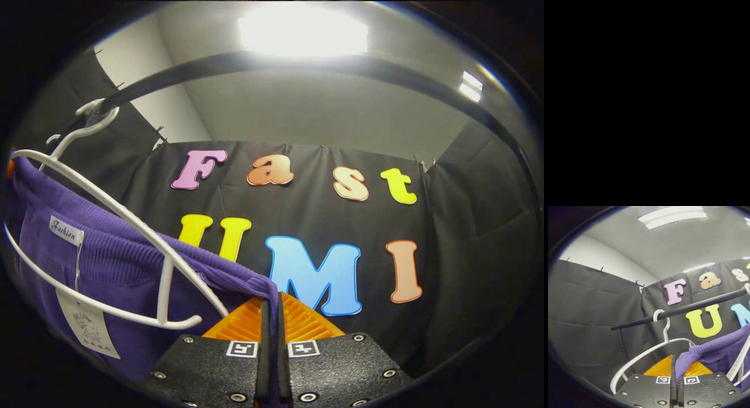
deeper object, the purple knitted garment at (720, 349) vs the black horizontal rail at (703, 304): The black horizontal rail.
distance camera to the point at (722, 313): 60 cm.
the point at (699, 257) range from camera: 178 cm.
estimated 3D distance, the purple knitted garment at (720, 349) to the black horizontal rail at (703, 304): 12 cm.
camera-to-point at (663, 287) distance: 120 cm.
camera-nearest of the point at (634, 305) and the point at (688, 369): The point at (688, 369).
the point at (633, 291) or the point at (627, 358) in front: The point at (627, 358).
